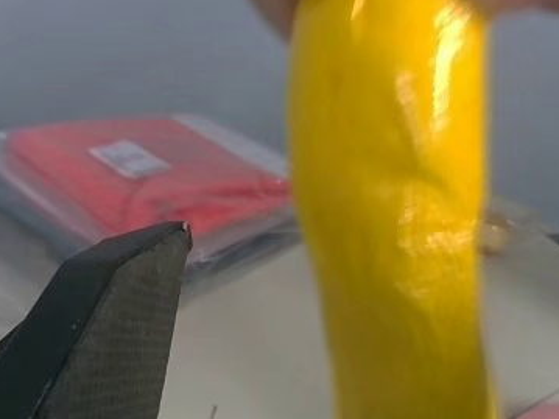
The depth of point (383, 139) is 0.086 m.
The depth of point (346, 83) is 0.087 m.
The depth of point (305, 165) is 0.094 m.
